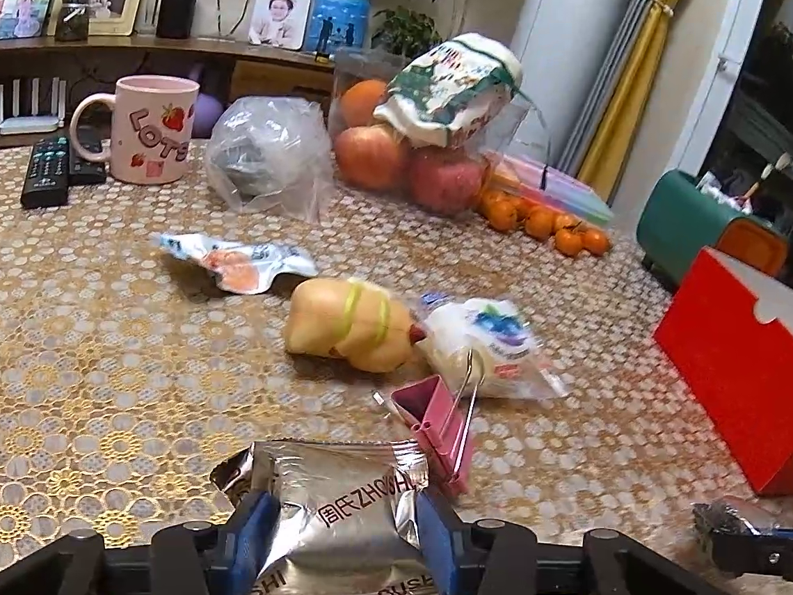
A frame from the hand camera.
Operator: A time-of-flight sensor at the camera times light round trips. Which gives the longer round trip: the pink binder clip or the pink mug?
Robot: the pink mug
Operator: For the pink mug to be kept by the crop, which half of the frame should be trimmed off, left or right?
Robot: right
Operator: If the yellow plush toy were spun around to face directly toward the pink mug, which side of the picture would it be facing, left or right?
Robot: left
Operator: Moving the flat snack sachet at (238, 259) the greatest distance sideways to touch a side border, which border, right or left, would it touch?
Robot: right
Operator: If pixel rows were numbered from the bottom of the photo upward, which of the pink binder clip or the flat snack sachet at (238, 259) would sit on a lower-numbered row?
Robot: the pink binder clip
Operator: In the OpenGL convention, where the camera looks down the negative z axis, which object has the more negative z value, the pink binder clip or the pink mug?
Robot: the pink mug
